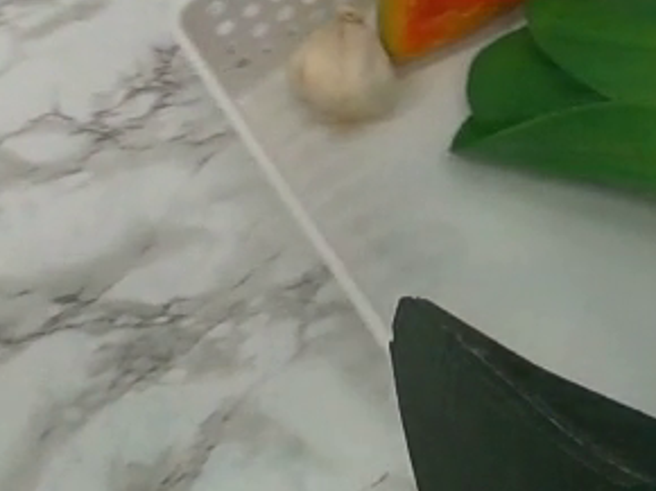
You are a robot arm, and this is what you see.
lens-to-point x=654, y=10 distance	37.8 cm
point x=132, y=116/point x=643, y=306 closer to camera	Point x=643, y=306
point x=132, y=116 to point x=1, y=154 dist	8.0 cm
farthest of point x=654, y=483 and point x=650, y=363	Point x=650, y=363
point x=1, y=154 depth value	47.8 cm
point x=238, y=442 depth value	40.8 cm
